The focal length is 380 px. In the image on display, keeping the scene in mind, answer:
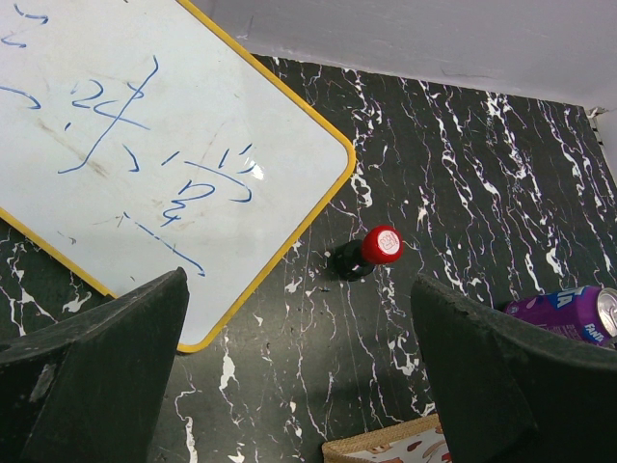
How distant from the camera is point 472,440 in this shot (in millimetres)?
92

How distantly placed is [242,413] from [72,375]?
0.273m

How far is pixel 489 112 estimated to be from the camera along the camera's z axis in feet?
1.945

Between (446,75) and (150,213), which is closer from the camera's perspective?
(150,213)

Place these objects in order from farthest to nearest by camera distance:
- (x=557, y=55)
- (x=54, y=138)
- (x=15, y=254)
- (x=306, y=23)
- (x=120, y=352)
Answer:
(x=557, y=55) > (x=306, y=23) > (x=15, y=254) > (x=54, y=138) > (x=120, y=352)

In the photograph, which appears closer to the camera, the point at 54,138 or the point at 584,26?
the point at 54,138

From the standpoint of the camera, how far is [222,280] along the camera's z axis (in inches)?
11.45

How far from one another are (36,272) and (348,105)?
0.384 metres

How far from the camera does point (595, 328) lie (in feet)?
1.194

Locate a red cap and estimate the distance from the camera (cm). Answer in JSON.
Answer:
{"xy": [380, 246], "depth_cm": 34.0}

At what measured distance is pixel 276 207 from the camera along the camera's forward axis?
0.935 feet

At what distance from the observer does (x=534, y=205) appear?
1.839 feet

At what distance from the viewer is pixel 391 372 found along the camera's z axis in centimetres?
38.7

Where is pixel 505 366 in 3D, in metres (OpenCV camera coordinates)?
(0.041, 0.027, 0.076)

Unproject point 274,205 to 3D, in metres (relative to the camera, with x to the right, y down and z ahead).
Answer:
(-0.020, -0.021, 0.285)

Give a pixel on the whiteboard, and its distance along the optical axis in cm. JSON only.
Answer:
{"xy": [145, 135], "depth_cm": 27.6}

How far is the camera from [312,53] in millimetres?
481

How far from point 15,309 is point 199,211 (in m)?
0.160

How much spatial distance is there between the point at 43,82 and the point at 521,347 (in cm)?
32.7
